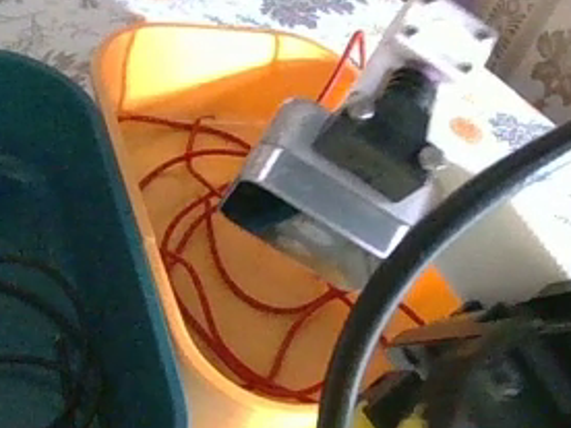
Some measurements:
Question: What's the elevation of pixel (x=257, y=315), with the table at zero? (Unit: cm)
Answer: About 0.0 cm.

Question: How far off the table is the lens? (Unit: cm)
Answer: About 31.9 cm.

